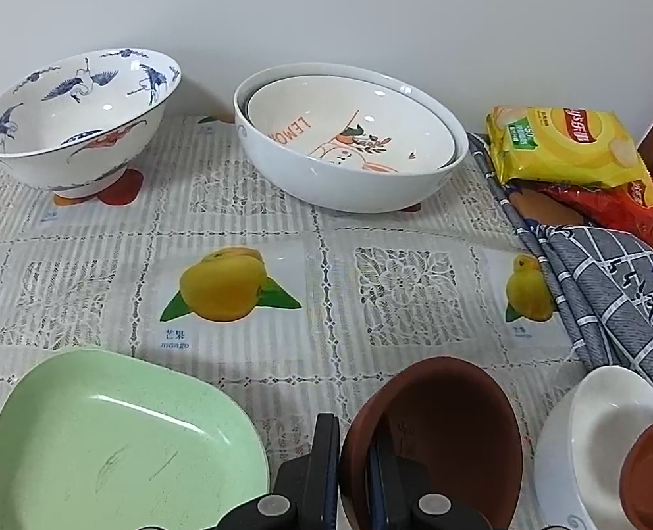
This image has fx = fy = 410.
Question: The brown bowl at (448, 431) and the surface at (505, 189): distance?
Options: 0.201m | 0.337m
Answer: 0.337m

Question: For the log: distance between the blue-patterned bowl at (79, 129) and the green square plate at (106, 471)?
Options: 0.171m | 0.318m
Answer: 0.318m

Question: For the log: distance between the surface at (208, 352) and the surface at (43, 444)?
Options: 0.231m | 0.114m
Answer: 0.114m

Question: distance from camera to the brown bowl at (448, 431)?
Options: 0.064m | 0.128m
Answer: 0.128m

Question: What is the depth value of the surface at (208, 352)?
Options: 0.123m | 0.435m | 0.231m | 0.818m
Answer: 0.231m

